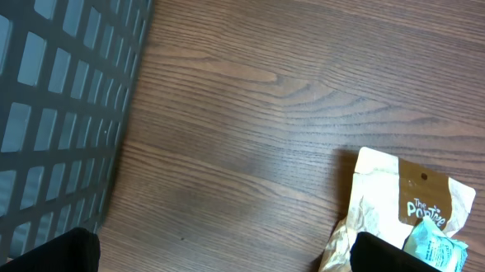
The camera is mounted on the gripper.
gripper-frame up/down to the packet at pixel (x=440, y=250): 4.4 inches down
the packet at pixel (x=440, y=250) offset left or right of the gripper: 7.7 inches right
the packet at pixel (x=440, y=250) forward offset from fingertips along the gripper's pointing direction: 4.0 inches
